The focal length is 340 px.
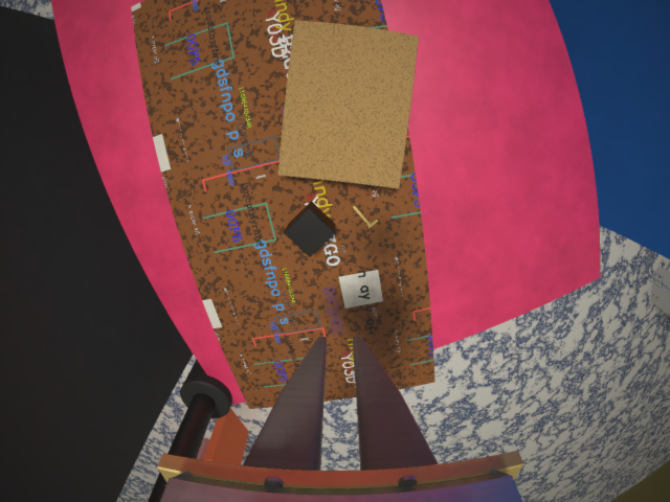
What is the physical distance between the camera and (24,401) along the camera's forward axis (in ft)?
0.972

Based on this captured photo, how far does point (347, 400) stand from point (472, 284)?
3.970ft

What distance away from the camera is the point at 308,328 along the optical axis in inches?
18.46

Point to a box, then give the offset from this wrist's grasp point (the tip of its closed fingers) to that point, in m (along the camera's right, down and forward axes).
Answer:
(348, 104), offset (0.012, -0.199, 0.190)

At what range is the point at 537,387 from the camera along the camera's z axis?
1.483 m

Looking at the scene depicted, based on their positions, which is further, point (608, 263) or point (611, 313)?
point (611, 313)

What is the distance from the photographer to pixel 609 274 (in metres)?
1.265

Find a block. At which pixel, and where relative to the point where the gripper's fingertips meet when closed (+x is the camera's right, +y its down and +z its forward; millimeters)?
[310,229], offset (-30, -65, 227)

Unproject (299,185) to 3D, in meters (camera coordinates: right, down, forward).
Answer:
(-0.042, -0.079, 0.401)

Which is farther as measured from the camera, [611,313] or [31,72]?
[611,313]

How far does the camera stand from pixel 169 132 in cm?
37.5

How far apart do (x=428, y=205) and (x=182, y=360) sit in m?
0.654

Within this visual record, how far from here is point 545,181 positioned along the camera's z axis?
0.397 metres

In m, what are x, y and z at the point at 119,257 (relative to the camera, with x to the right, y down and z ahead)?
(-0.461, 0.015, 0.625)

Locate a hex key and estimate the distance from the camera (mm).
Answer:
(364, 218), 410 mm

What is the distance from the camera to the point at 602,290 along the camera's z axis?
4.240 ft

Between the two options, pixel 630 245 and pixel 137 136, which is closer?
pixel 137 136

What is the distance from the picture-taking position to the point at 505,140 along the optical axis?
1.249 ft

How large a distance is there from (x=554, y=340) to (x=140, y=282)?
1.706 m

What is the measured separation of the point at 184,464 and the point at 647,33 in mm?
666
